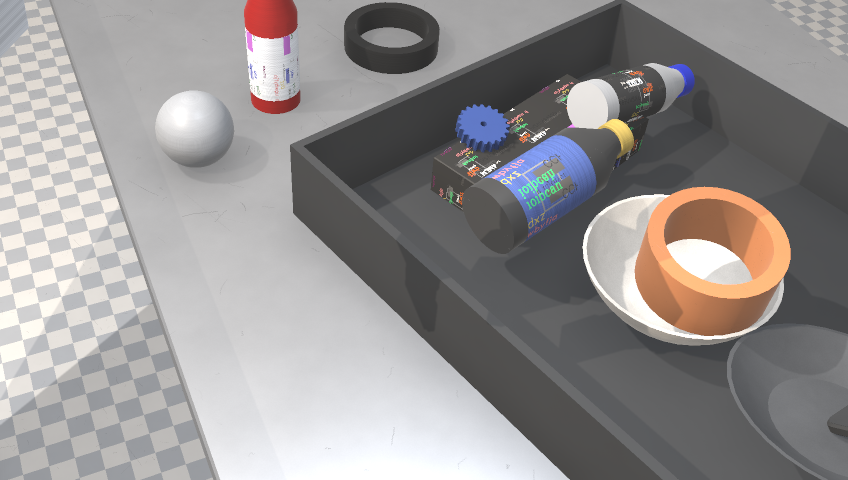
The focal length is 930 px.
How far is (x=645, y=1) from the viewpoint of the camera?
107.7 centimetres

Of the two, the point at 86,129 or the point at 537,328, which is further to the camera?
the point at 86,129

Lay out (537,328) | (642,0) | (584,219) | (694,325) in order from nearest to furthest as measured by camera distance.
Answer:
(694,325) → (537,328) → (584,219) → (642,0)

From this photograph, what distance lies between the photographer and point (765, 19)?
106.6 centimetres

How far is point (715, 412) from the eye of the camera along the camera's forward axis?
0.663m

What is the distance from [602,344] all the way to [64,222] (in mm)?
1590

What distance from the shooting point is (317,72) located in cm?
93.5

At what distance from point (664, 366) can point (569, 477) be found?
0.126 meters

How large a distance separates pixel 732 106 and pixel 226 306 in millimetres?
504

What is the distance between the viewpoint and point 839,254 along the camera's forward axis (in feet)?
2.588

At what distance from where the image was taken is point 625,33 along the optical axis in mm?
937

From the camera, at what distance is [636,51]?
935mm

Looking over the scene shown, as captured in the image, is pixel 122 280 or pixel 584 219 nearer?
pixel 584 219

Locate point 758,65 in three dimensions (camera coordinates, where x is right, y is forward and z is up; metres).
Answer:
(0.360, 0.996, 0.188)

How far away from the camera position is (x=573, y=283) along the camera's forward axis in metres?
0.745

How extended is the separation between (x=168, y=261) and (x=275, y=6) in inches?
9.60

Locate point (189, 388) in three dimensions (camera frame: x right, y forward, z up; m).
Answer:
(-0.165, 0.653, -0.105)
